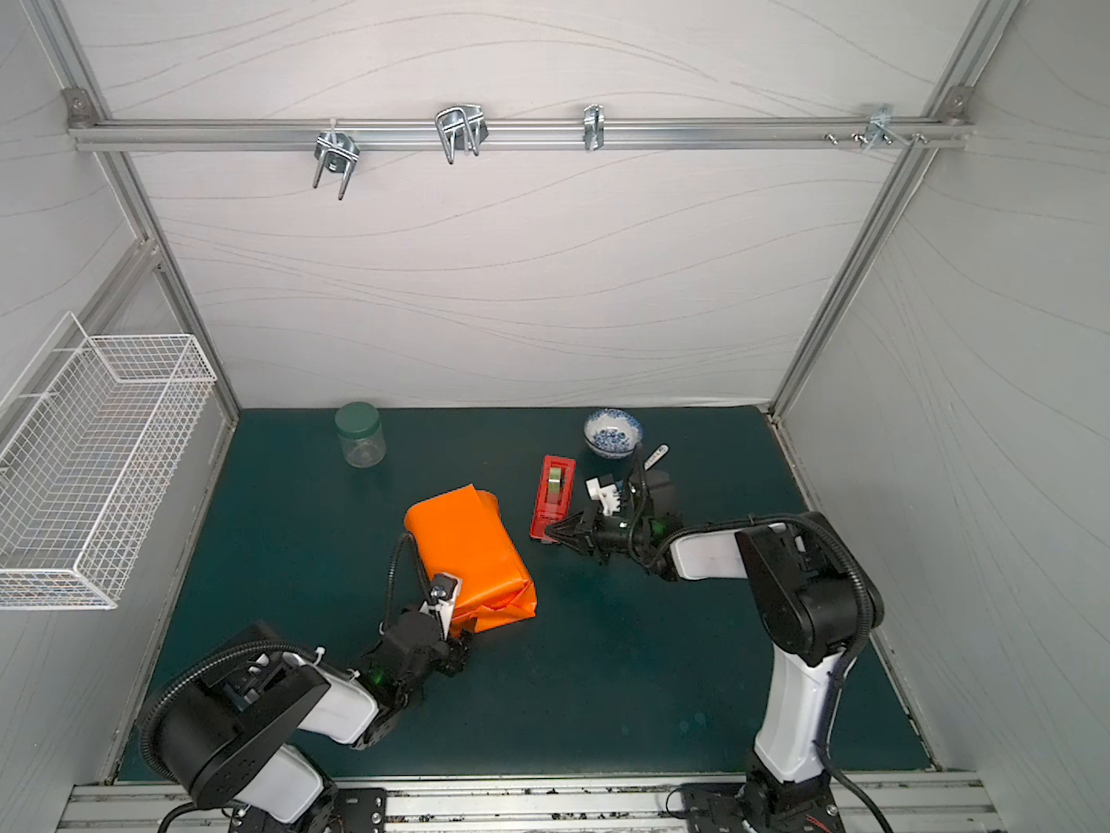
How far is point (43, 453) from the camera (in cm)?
69.7
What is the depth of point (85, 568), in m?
0.556
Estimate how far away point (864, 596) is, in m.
0.502
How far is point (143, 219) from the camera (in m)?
0.917
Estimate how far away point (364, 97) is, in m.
0.811
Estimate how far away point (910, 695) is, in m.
0.910
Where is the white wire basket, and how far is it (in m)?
(67, 496), 0.704 m
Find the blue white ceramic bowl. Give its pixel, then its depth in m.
(609, 434), 1.183 m
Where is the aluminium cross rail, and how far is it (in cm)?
(83, 133), 78.7 cm
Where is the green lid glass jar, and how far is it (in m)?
(359, 424), 1.077 m
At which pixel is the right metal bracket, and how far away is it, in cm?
(879, 127), 78.6 cm
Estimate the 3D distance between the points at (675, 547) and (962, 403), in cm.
46.6
